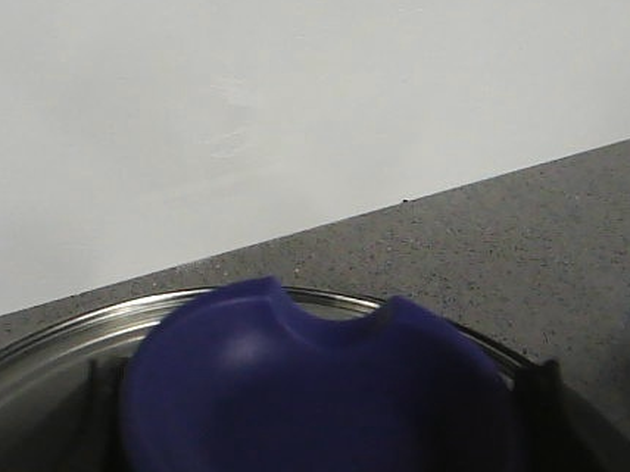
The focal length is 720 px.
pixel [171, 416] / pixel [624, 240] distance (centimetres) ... 45.6
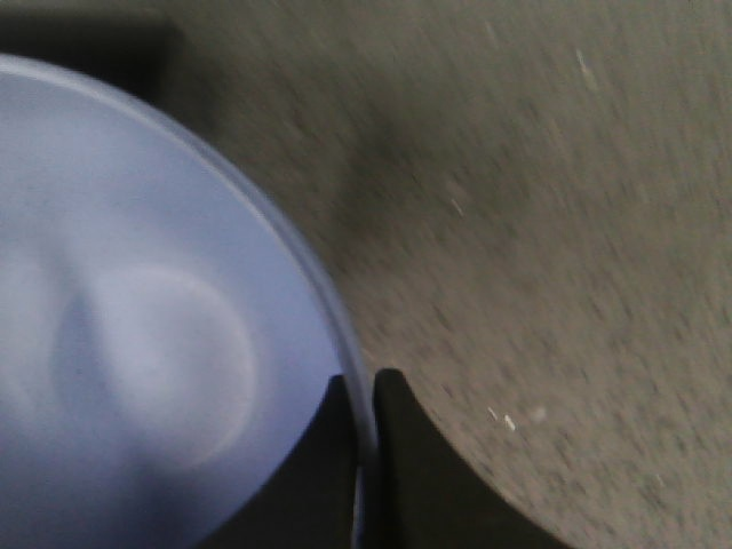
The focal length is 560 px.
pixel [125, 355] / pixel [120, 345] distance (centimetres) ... 0.3
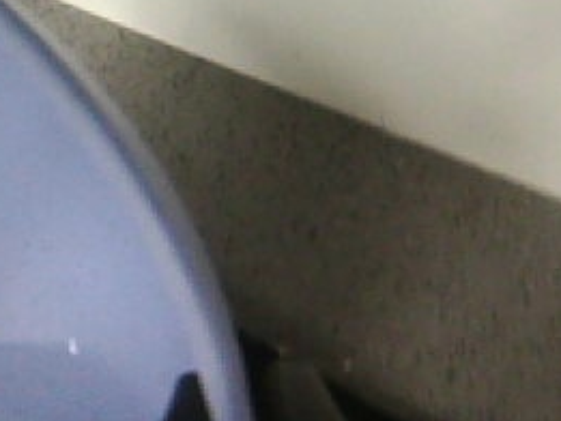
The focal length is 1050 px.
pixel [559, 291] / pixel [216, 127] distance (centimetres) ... 15.8
